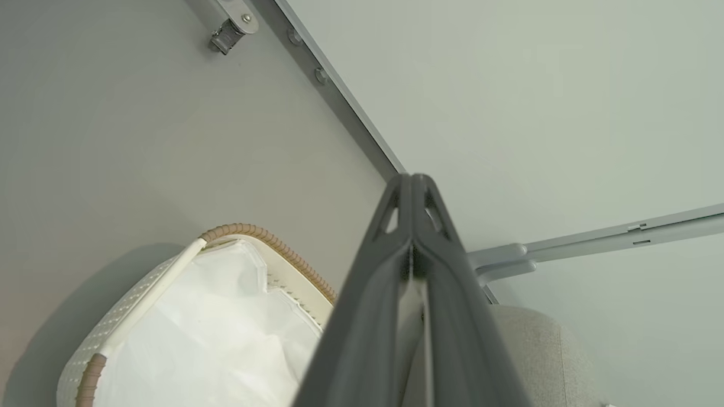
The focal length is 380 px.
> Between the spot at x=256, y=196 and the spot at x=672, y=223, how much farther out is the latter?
Approx. 10.4 cm
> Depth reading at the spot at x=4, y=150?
Approx. 39.5 cm
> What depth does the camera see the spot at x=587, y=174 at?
Approx. 69.8 cm
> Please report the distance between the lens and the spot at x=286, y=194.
Approx. 66.7 cm
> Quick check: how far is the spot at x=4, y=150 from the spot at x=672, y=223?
Approx. 107.0 cm
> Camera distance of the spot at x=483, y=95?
Approx. 65.4 cm
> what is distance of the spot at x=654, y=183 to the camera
Approx. 66.4 cm
